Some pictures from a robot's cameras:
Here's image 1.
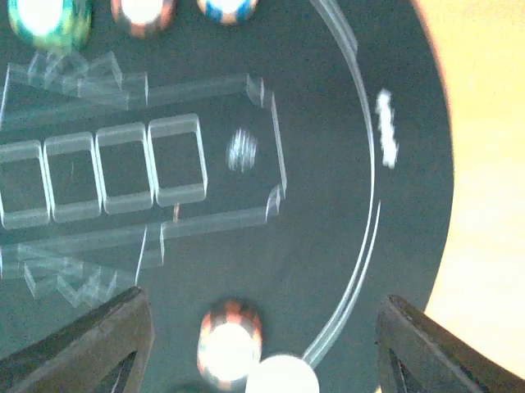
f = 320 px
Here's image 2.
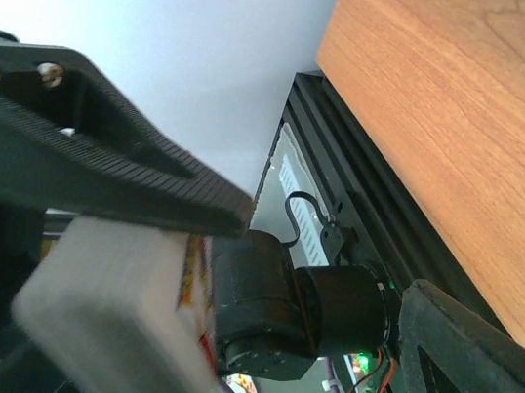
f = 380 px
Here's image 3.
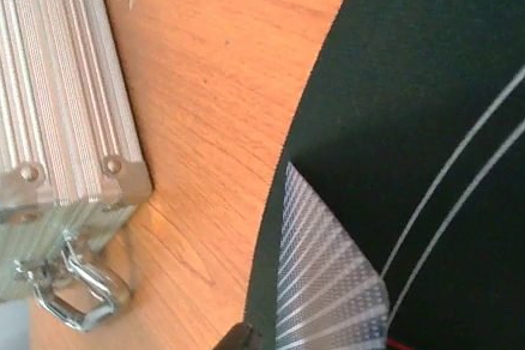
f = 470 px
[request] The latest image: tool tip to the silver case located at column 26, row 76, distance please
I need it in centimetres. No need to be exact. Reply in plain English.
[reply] It measures 17cm.
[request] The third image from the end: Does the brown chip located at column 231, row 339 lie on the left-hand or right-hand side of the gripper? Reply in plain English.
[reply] From what I can see, left.
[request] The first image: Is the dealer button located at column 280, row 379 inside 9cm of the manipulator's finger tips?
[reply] nope
